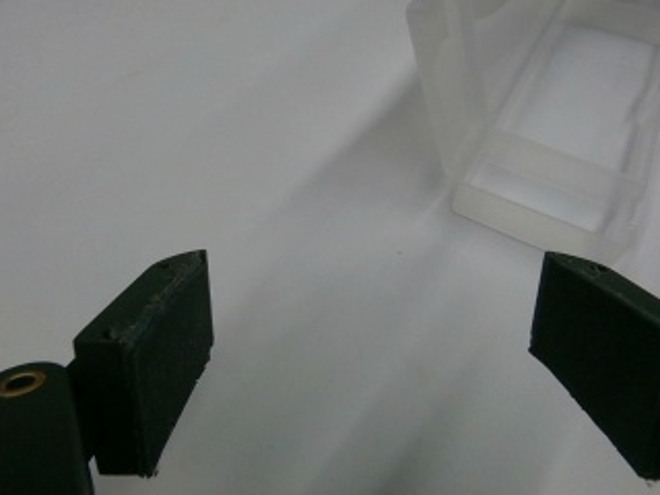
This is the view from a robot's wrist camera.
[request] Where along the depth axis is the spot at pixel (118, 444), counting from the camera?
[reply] The camera is 2.7 inches from the spot at pixel (118, 444).
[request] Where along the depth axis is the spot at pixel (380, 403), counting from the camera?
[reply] The camera is 6.1 inches from the spot at pixel (380, 403).
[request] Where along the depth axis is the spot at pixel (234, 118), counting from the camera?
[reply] The camera is 9.7 inches from the spot at pixel (234, 118).
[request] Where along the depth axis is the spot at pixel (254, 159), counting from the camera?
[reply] The camera is 9.0 inches from the spot at pixel (254, 159).
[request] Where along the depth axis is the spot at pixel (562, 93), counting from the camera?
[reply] The camera is 10.3 inches from the spot at pixel (562, 93).
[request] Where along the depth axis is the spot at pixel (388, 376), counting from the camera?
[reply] The camera is 6.4 inches from the spot at pixel (388, 376).
